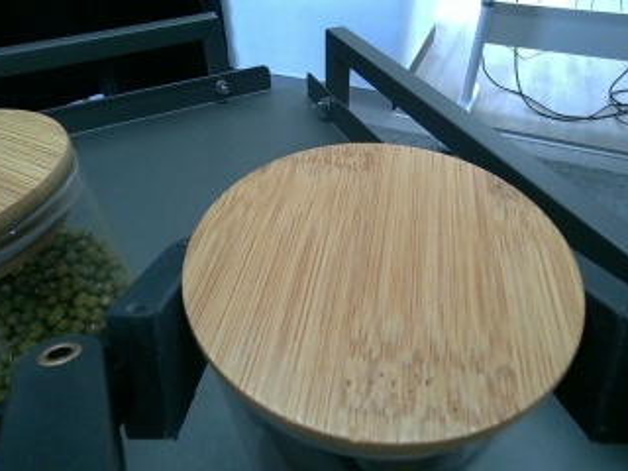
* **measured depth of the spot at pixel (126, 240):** 20.8 centimetres
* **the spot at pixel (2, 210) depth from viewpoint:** 8.9 centimetres
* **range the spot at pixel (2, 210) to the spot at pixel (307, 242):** 6.4 centimetres
